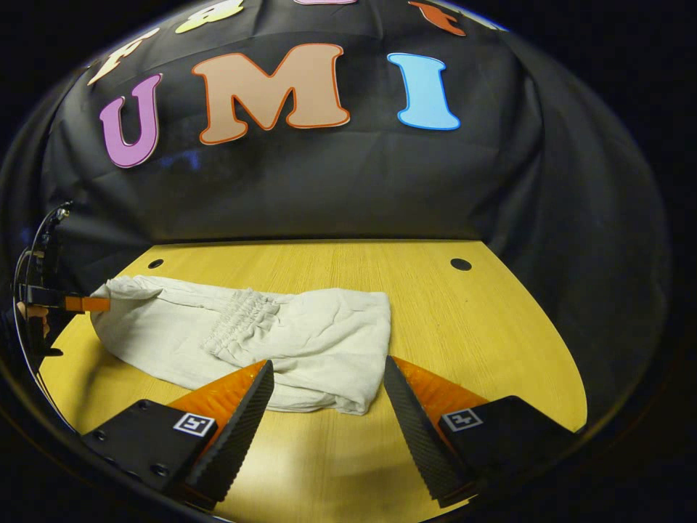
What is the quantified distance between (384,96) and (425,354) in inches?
23.39

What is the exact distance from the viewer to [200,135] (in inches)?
16.43

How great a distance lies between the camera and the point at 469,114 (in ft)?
1.409

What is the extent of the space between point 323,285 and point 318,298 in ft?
0.376

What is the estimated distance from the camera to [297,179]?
519mm

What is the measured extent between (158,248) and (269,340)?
737 millimetres

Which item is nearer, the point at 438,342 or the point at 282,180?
the point at 438,342

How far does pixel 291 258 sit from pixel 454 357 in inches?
17.67

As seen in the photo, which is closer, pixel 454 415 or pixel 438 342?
pixel 454 415

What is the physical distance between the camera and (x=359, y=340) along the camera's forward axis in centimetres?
30.2

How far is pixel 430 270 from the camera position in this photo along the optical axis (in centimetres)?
52.3

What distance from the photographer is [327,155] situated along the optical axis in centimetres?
48.8

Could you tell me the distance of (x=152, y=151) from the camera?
41.0cm

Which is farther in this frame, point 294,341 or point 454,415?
point 294,341

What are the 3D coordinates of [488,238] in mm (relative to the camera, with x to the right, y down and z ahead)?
(449, -84, 646)

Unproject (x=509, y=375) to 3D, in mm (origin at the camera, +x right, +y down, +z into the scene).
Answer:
(255, 193, 256)

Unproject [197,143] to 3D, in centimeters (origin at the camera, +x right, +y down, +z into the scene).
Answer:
(-37.3, -35.0, 43.3)

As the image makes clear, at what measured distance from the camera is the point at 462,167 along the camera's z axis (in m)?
0.498

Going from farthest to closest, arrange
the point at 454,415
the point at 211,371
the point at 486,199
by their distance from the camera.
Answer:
the point at 486,199 → the point at 211,371 → the point at 454,415

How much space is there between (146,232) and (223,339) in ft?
2.185

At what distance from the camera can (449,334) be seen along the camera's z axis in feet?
1.143

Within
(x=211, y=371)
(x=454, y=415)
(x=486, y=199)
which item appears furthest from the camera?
(x=486, y=199)

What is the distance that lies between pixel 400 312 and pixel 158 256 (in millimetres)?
785
